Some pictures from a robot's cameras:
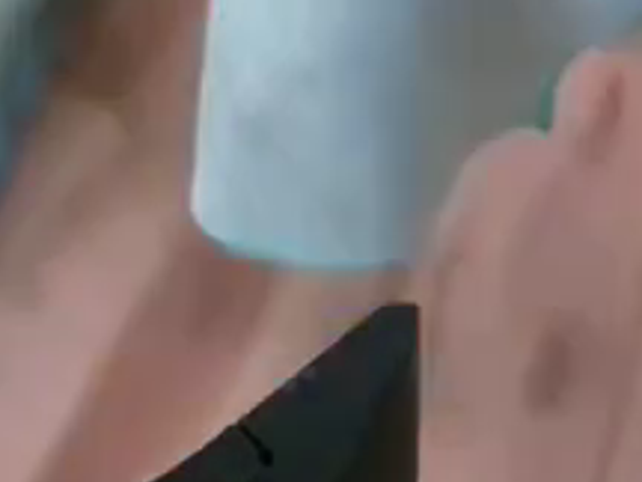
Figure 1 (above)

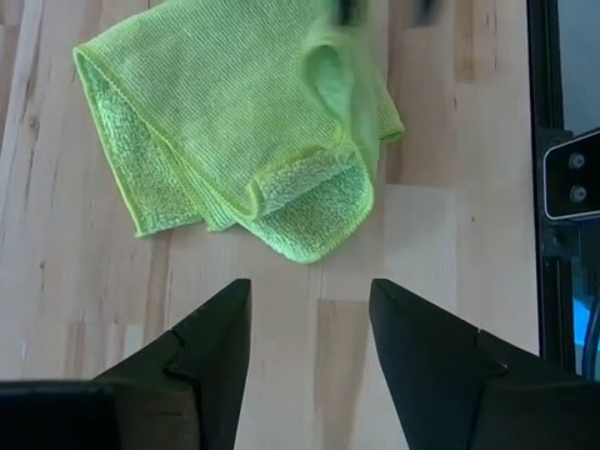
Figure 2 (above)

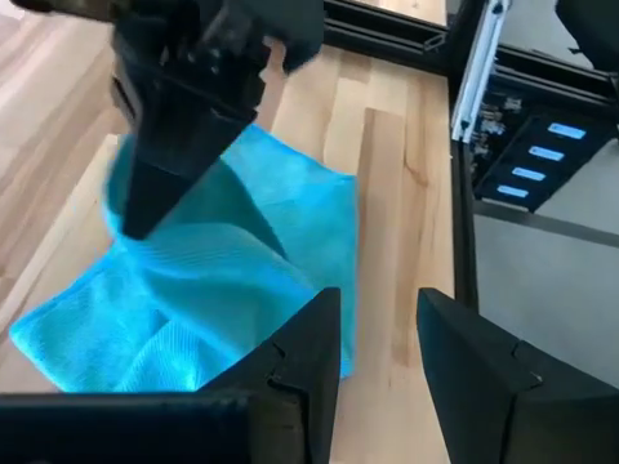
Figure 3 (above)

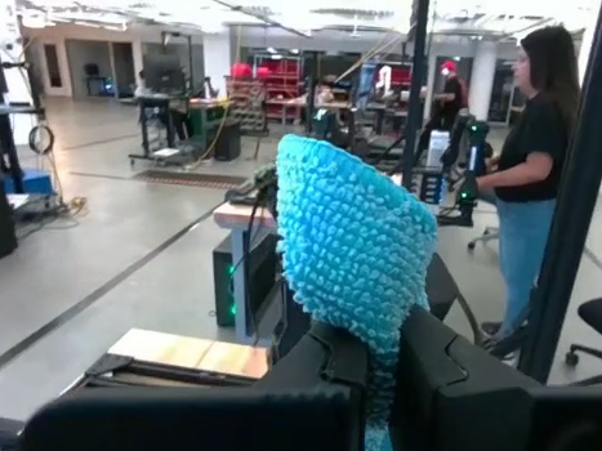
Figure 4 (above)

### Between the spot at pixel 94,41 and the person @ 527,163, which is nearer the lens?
Should be the person @ 527,163.

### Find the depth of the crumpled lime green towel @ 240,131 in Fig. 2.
0.227 m or so.

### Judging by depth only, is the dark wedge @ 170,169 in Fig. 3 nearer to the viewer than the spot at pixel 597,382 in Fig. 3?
No

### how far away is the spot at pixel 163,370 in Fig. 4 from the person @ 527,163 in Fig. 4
Estimated: 1.471 m.

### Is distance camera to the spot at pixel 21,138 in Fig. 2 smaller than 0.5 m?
Yes

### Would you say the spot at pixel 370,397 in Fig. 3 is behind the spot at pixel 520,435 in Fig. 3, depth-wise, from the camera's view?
Yes

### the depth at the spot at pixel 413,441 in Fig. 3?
0.279 m or so.

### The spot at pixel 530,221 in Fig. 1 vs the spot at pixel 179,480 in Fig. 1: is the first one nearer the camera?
No

